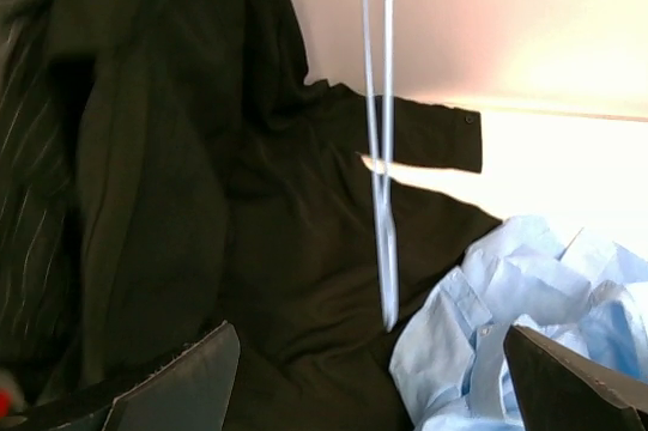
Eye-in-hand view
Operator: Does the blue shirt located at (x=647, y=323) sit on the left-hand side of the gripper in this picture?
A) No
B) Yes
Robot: A
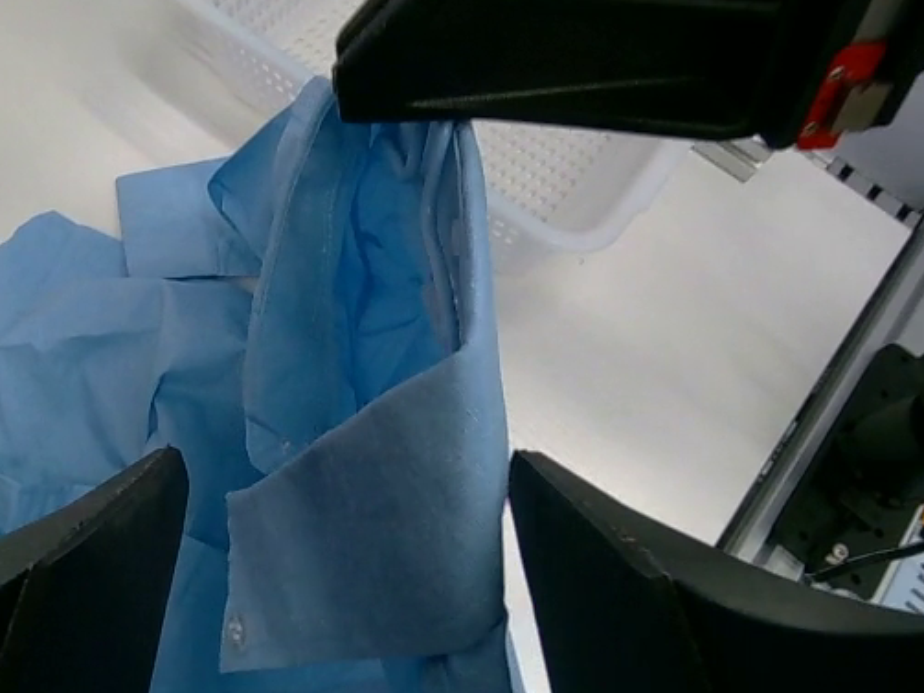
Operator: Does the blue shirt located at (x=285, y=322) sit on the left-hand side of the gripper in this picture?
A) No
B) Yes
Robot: B
